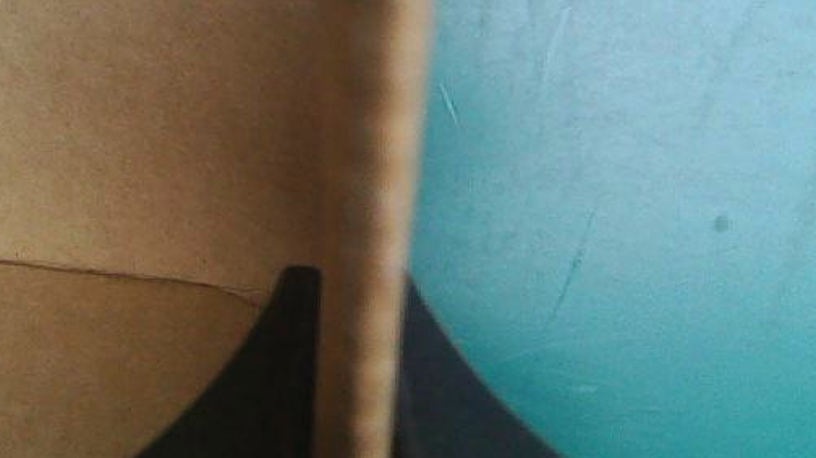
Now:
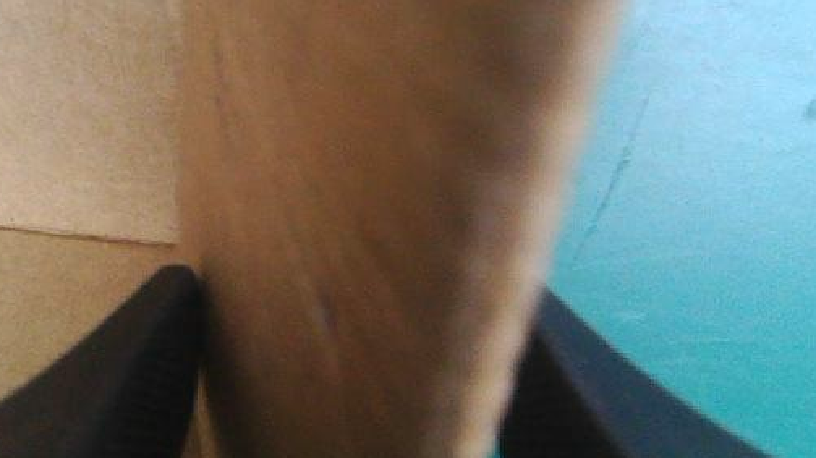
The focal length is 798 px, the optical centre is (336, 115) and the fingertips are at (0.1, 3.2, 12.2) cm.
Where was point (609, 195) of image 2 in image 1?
[566, 287]
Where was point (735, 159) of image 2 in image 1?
[663, 260]
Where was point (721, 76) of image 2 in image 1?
[649, 196]
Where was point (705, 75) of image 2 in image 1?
[637, 195]
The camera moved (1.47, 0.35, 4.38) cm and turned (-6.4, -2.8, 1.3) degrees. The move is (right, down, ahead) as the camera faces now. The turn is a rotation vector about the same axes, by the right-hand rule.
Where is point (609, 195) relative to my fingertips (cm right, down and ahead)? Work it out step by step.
Same point in image 1: (566, 287)
Lens distortion: small
Without the rotation = (566, 287) rotated by (6.4, 2.8, -1.3) degrees = (607, 192)
Parallax in y = 192 - 195 = -3 px, too small to triangulate
Depth ≈ 16.8 cm
Right of the camera = (x - centre x) × depth / focal length = (609 - 336) × 16.8 / 798 = 5.7 cm
Down from the camera = (y - centre y) × depth / focal length = (195 - 115) × 16.8 / 798 = 1.7 cm
From the fingertips = (right, down, depth) - fingertips = (5.7, 1.7, 16.8) - (0.1, 3.2, 12.2) = (5.6, -1.5, 4.6) cm
Between the fingers? no
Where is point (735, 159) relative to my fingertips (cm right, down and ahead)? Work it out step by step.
Same point in image 1: (663, 260)
Lens distortion: small
Without the rotation = (663, 260) rotated by (6.4, 2.8, -1.3) degrees = (707, 164)
Parallax in x = 707 - 735 = -28 px
Pixels from centre = 707 - 336 = 371 px
Depth = (focal length × move right - pixels from centre × move ahead) / parallax = (798 × 1.47 - 371 × 4.38) / (-28) = (1173.06 - 1624.98) / (-28) = -451.92 / (-28) = 16.1 cm
Right of the camera = (x - centre x) × depth / focal length = (735 - 336) × 16.1 / 798 = 8.1 cm
Down from the camera = (y - centre y) × depth / focal length = (159 - 115) × 16.1 / 798 = 0.9 cm
From the fingertips = (right, down, depth) - fingertips = (8.1, 0.9, 16.1) - (0.1, 3.2, 12.2) = (8.0, -2.3, 3.9) cm
Between the fingers? no
